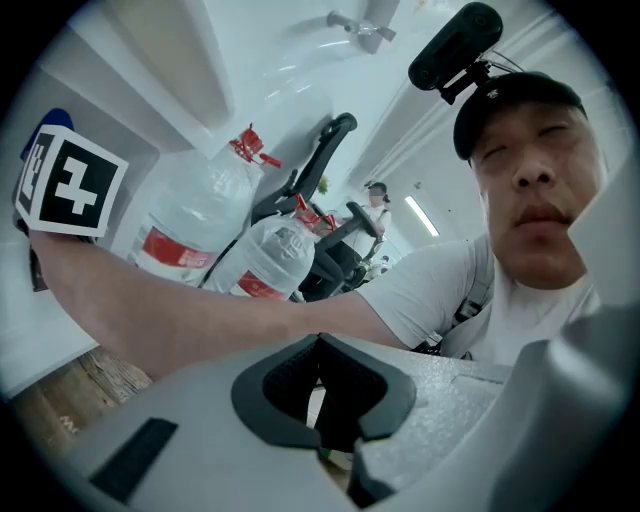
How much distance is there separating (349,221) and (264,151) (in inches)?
20.93

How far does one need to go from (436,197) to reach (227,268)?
3881 mm

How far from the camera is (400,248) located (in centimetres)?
432.5

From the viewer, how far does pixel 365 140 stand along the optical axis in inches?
77.82

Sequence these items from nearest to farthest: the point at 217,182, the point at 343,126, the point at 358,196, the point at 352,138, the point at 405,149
1. the point at 217,182
2. the point at 343,126
3. the point at 352,138
4. the point at 405,149
5. the point at 358,196

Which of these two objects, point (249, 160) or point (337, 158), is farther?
point (337, 158)

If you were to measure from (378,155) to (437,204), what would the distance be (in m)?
1.722

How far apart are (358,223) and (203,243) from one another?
63.6 cm

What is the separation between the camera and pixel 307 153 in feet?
3.119

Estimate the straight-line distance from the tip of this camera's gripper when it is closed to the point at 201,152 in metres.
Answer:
0.227

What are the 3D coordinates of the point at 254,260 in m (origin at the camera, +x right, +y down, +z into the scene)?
(-0.186, 0.014, 0.411)

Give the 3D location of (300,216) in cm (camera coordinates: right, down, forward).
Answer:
(-6.8, -13.9, 52.3)

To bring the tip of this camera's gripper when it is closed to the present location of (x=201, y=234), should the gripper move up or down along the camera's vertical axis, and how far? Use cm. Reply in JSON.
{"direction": "up", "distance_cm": 9.6}

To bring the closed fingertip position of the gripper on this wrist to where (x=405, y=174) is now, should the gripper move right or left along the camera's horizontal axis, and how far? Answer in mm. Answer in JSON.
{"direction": "right", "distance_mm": 1877}

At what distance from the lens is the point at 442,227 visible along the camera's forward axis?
3.175m

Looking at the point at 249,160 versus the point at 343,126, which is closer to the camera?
the point at 249,160

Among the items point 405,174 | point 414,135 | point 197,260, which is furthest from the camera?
point 405,174

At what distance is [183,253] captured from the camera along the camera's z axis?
0.245m

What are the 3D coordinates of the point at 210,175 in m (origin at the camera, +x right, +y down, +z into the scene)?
(-0.194, -0.143, 0.216)

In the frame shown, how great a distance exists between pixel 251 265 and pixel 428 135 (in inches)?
108.32

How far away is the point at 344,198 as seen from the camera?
4266mm

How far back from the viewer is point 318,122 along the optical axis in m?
0.726

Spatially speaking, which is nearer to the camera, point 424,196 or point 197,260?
point 197,260

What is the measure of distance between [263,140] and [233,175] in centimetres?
44.7

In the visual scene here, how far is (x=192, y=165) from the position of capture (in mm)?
185

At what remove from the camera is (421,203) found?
3132 millimetres

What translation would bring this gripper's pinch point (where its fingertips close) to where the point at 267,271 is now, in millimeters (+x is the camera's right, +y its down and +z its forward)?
(-158, -8, 309)
